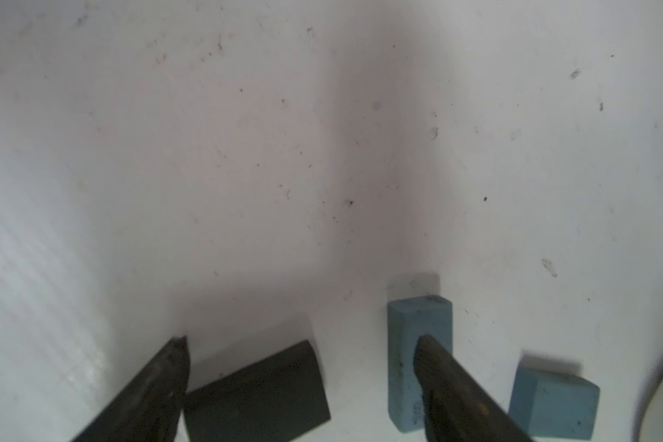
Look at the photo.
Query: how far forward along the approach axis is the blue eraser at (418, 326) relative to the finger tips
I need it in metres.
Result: 0.015
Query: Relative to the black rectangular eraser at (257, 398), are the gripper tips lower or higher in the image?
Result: higher
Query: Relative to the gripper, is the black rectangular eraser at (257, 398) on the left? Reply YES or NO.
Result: YES
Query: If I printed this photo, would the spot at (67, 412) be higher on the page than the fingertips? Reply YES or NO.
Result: NO
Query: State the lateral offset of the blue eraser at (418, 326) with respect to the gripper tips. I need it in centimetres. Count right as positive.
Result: 4.6
